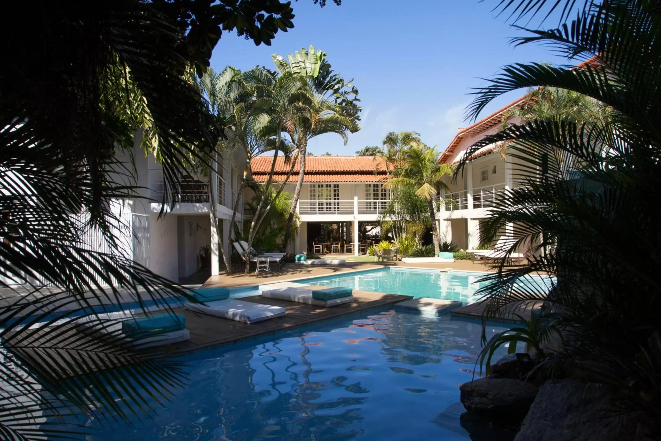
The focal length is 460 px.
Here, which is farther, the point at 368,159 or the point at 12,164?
the point at 368,159

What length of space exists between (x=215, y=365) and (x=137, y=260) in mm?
6623

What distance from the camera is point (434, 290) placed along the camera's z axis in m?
14.9

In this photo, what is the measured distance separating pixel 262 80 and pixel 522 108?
32.3 ft

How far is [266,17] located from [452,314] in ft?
27.7

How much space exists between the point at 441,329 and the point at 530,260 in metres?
5.43

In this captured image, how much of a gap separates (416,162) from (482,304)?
42.4 ft

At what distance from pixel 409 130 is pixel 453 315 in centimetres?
1746

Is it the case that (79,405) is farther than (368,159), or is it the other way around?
(368,159)

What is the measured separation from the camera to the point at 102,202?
2387 mm

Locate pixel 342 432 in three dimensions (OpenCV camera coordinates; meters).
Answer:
(0.13, 2.37, 5.17)

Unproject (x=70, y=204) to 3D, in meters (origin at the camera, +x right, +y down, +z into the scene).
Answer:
(-1.34, -0.08, 2.37)

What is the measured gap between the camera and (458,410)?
569cm

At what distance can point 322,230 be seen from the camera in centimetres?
3381

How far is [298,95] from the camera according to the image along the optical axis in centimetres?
1680

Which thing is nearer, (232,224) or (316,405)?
(316,405)

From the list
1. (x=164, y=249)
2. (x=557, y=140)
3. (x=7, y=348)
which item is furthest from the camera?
(x=164, y=249)

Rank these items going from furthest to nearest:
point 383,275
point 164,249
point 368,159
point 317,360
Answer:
point 368,159 → point 383,275 → point 164,249 → point 317,360

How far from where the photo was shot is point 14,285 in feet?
27.8

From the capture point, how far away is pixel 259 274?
1716 centimetres

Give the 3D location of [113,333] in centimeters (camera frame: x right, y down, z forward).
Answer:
(-111, 57, 236)

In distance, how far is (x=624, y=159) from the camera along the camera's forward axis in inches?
149

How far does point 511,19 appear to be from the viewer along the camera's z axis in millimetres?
2287
